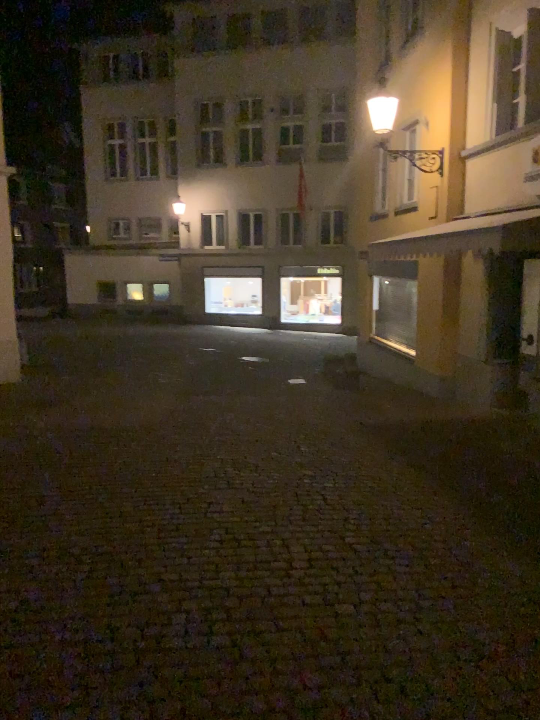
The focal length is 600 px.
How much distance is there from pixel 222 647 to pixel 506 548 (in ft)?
6.88

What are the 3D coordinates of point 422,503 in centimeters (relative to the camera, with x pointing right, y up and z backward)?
(117, -116, -458)

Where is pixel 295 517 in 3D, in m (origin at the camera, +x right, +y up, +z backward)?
(0.18, -1.16, -4.18)

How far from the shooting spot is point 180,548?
11.8 feet

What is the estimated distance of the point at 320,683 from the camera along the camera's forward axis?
2371 millimetres

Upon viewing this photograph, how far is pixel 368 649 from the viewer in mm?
2609

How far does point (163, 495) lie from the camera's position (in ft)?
14.9

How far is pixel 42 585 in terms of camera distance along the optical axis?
10.1 ft

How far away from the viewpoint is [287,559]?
137 inches

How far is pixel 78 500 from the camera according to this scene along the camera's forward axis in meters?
4.37

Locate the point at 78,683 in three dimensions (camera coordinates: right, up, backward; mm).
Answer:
(-742, -1294, -2334)

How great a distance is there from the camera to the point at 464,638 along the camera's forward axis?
8.96 feet

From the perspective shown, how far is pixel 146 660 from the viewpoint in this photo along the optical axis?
8.10 ft

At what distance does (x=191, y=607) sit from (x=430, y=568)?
1.41m
